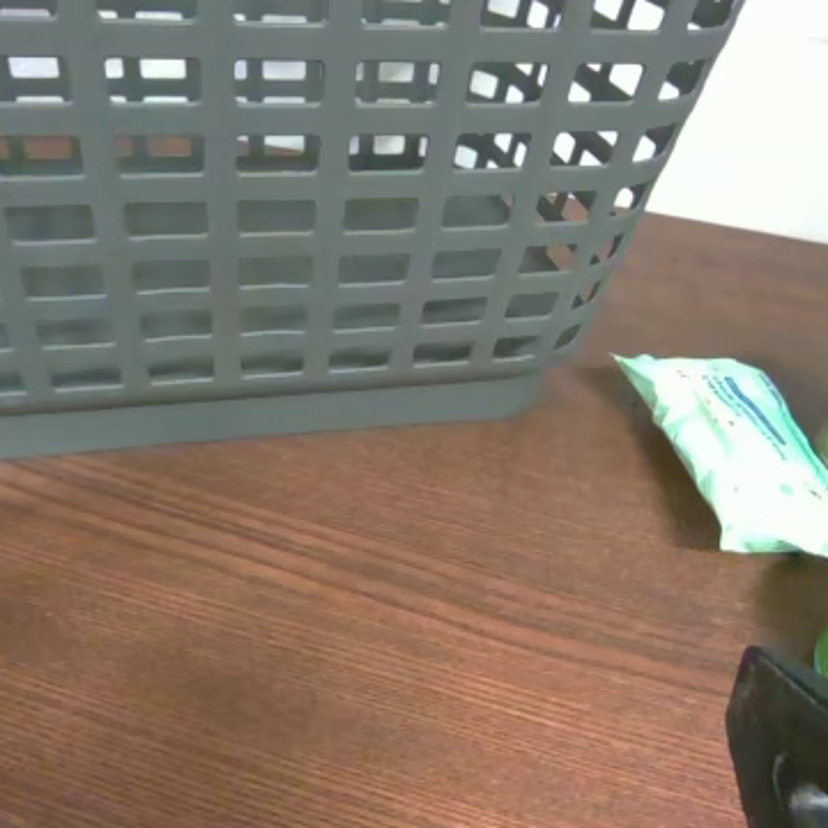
The basket at pixel <113, 221> — how much sideways and how much up or down to line up (millimetres)? left by 79, then up by 26
how far till the fingertips are even with the basket at pixel <113, 221>
[millimetres] Digits only. 178
Looking at the image, how far left or right of the fingertips is the teal packet at pixel <787, 509> (millimetres)? right by 176
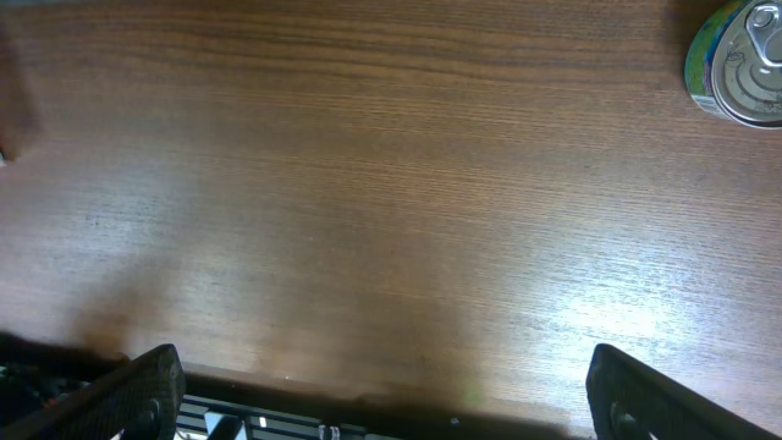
The tin can at pixel <734, 56> — how much sideways and how much up or down to line up (millimetres)? right by 186, then up by 63
how far till the fingertips are even with the tin can at pixel <734, 56>
[millimetres] Digits only. 158
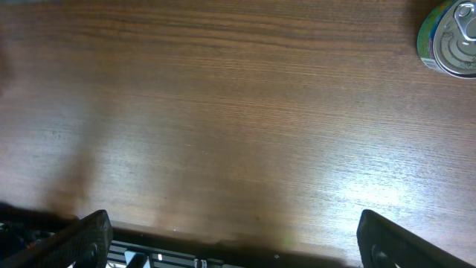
The tin can at pixel <447, 34> — how much sideways and how much up or down to line up (millimetres)? right by 186, then up by 63
how far till the fingertips are even with the tin can at pixel <447, 34>
[millimetres] Digits only. 159
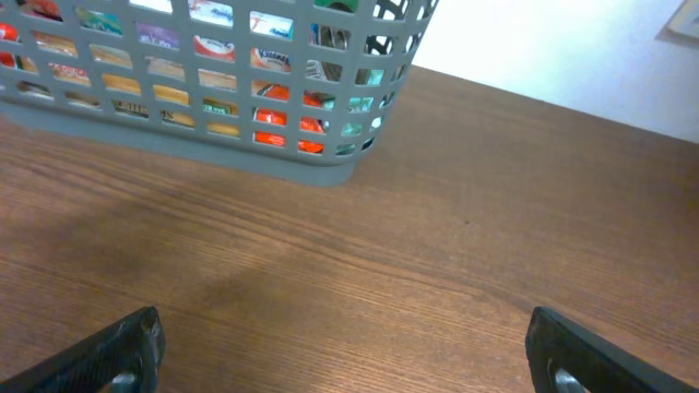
The basket at pixel <251, 85> — how much sideways and how much up or down to line up (millimetres)? left by 69, then up by 38
how far till the fingertips are even with the basket at pixel <251, 85>
[millimetres] Digits only. 190
